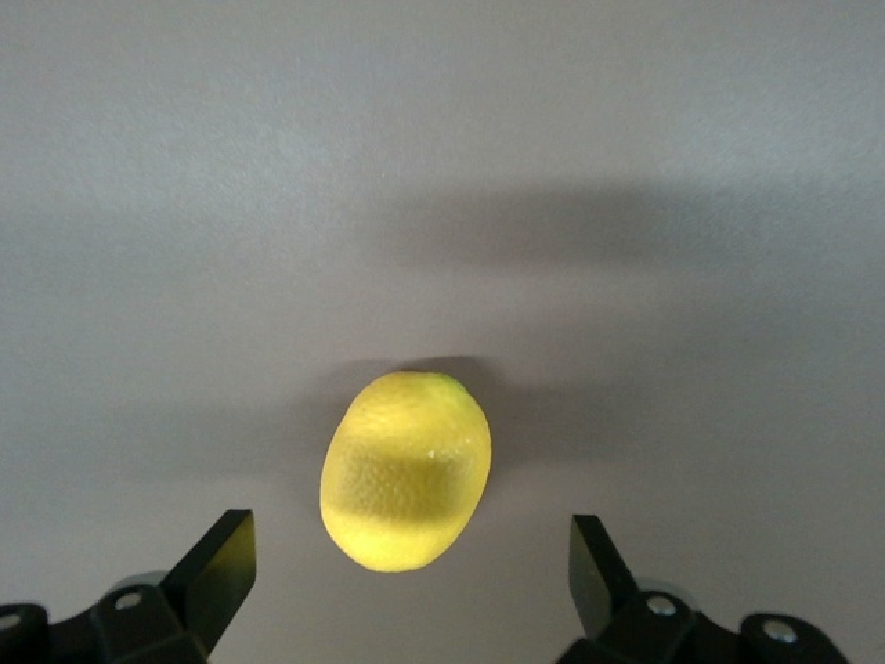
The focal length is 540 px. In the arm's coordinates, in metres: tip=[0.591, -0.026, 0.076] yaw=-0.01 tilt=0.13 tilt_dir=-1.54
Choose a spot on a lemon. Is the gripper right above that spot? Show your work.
Lemon: pixel (407, 464)
Where the gripper would land: (416, 505)
Error right in the image ≈ -0.003 m
Error up in the image ≈ 0.015 m
Image right, in the arm's axes = (cos(yaw), sin(yaw)) = (cos(-0.01), sin(-0.01)) = (1.000, -0.010)
Image up, in the arm's axes = (-sin(yaw), cos(yaw)) = (0.010, 1.000)
Move = error right * image right + error up * image up = -0.003 * (1.000, -0.010) + 0.015 * (0.010, 1.000) = (-0.003, 0.015) m
Target = tip + move = (0.591, -0.026) + (-0.003, 0.015) = (0.588, -0.011) m
Distance to move = sqrt((-0.003)^2 + 0.015^2) = 0.015 m
Lined up (within 0.02 m)? 0.015 < 0.02, so yes
